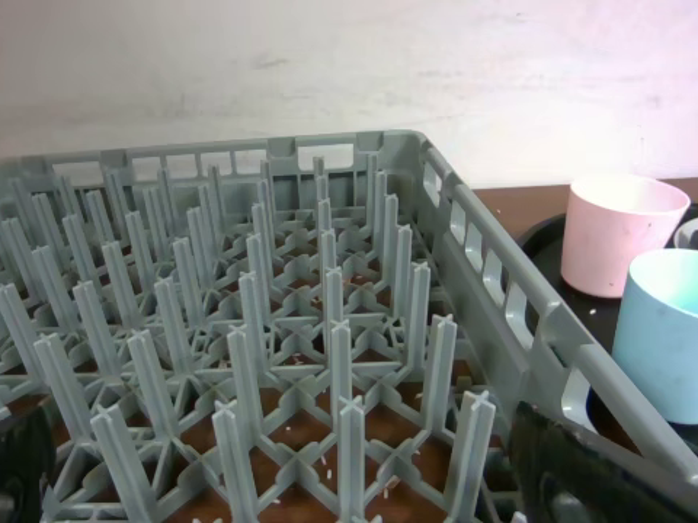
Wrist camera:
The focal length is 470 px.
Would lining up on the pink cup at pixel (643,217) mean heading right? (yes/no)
Yes
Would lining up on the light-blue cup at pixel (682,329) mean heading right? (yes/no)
Yes
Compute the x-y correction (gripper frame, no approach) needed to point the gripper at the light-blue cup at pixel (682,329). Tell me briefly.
You'd move 20.7 centimetres to the right and 6.5 centimetres down.
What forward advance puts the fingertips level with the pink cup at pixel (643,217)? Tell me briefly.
Around 24.2 centimetres to go.
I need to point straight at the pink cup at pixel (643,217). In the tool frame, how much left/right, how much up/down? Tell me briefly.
You'd move 25.5 centimetres to the right and 4.5 centimetres down.
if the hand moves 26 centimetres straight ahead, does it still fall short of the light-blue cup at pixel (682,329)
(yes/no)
No
